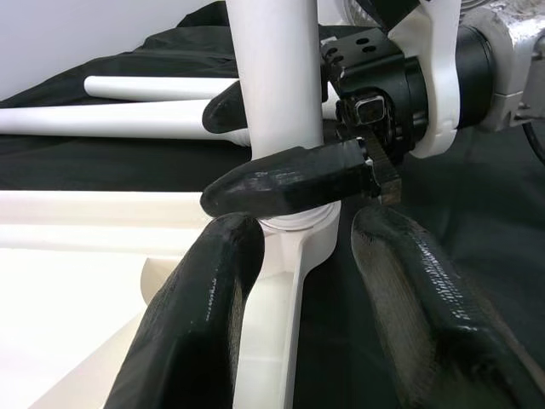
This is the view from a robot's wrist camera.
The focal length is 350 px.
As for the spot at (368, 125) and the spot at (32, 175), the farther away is the spot at (32, 175).
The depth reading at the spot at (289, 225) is seventeen centimetres.
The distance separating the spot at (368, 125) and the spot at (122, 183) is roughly twenty-one centimetres.
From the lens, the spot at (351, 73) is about fourteen centimetres away.
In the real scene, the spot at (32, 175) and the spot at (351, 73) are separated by twenty-nine centimetres, point to point.
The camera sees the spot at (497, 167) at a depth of twenty-six centimetres.
